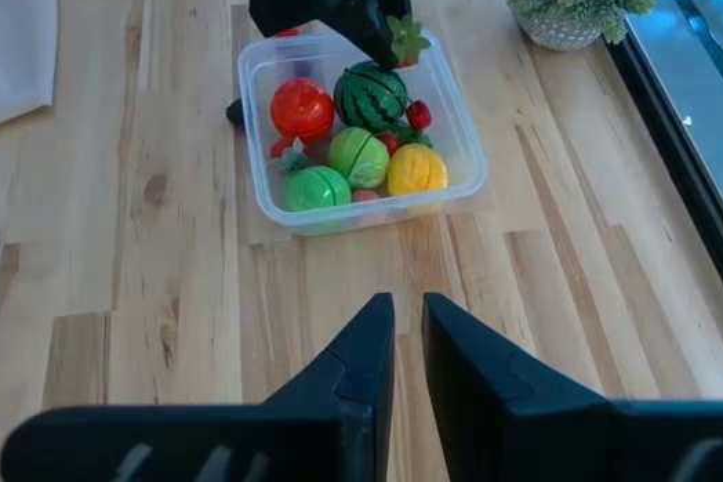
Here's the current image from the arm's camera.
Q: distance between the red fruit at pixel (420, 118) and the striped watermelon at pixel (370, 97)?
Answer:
5.1 cm.
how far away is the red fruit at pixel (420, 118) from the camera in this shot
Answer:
40.0 cm.
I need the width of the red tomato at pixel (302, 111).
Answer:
5.6 cm.
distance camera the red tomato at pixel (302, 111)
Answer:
40.5 cm.
